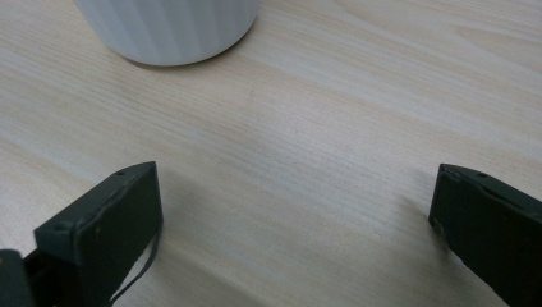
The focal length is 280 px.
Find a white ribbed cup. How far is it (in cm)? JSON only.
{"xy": [162, 32], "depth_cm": 10.7}
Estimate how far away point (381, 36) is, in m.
0.141
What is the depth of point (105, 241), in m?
0.058
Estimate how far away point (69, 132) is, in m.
0.115
